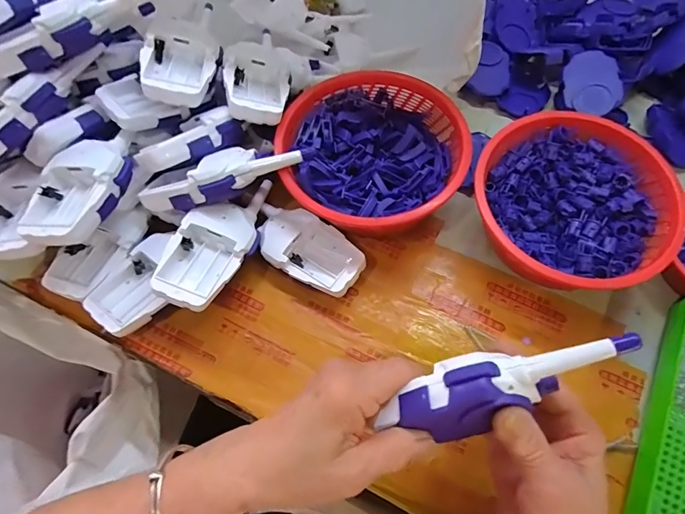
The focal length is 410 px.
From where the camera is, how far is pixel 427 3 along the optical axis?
0.554 meters

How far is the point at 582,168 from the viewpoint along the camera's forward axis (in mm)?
376

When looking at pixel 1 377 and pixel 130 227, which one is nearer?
pixel 130 227

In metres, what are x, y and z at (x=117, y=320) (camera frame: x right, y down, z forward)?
(-0.201, 0.057, 0.386)

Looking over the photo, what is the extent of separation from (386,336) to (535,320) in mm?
143

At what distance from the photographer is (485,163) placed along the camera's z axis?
0.369m

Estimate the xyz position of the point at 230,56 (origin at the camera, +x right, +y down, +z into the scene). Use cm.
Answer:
(-10.9, -20.0, 41.6)

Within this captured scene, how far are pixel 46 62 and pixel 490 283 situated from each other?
452 mm

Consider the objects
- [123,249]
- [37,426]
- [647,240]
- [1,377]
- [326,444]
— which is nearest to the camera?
[326,444]

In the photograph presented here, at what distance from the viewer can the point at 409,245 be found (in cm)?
42.7

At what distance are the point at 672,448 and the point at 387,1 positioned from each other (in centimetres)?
61.4

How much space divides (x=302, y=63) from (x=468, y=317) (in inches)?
13.58

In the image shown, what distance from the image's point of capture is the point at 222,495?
9.05 inches

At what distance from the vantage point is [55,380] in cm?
74.8

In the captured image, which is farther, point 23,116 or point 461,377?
point 23,116

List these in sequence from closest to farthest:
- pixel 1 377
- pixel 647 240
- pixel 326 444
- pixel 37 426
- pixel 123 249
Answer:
pixel 326 444, pixel 647 240, pixel 123 249, pixel 1 377, pixel 37 426

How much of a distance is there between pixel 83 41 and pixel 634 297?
0.575 meters

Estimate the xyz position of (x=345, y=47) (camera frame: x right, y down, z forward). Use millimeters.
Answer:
(6, -268, 522)

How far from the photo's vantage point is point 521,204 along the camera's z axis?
39.0cm

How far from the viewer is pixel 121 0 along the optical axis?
0.394 m

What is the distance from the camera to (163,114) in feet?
1.348

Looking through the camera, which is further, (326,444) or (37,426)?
(37,426)

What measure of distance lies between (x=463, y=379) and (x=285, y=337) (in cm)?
20.4
